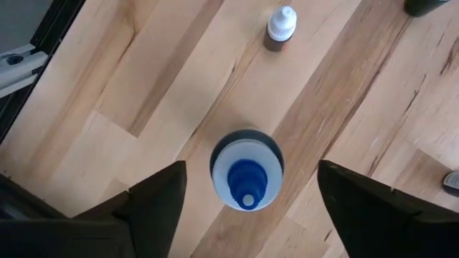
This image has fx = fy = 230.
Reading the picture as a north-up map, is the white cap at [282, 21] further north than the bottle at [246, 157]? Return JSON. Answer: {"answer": "yes"}
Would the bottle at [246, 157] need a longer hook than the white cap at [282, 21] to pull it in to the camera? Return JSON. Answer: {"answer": "no"}
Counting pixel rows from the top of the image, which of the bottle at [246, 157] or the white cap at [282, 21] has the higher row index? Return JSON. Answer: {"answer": "the bottle"}
